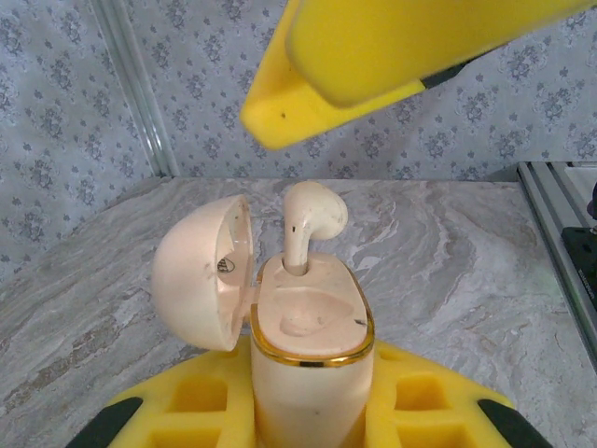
**Of the surface at (189, 293) and the surface at (532, 45), which one is farther from the camera?**
surface at (532, 45)

**Of the charging case at pixel (308, 369) and the surface at (562, 280), which one is farther from the camera?**
surface at (562, 280)

**Of the surface at (330, 113) and the surface at (186, 151), which one is farther from the camera?**
surface at (186, 151)

**From the camera, how far is the surface at (170, 267), in inches? A rough figure will do. Just the number.**
3

